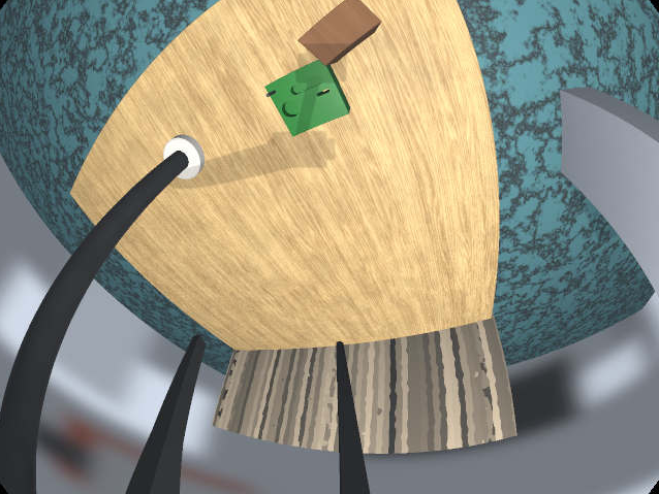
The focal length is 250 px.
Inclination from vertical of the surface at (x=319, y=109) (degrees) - 90°
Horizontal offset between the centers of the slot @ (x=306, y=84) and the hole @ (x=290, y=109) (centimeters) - 4.2 centimetres
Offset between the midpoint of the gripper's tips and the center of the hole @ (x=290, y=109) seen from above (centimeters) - 6.6 centimetres
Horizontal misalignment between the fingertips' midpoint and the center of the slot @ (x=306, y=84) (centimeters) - 7.5 centimetres
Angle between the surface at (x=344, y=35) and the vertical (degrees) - 90°
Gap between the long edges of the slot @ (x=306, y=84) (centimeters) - 1.3 centimetres
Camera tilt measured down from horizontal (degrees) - 46°
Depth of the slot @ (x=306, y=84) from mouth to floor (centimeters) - 1.4 centimetres
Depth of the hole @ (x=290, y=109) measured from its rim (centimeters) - 1.5 centimetres
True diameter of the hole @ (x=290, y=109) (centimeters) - 2.4 centimetres
